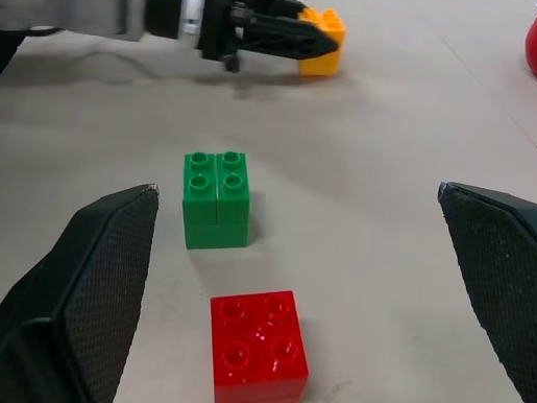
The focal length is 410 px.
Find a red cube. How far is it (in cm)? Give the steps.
Position in the image: (257, 344)
Endpoints: (211, 350), (303, 346)
Size in the image = sqrt((303 - 211)^2 + (350 - 346)^2) = 92 px
Physical size ≈ 3.5 cm
Distance = focal length * physical size / size in the image = 410 * 3.5 / 92 = 15.6 cm
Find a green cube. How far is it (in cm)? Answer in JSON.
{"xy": [211, 198], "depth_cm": 19.8}
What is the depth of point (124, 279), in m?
0.08
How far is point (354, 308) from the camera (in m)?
0.20
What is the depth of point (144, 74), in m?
0.33
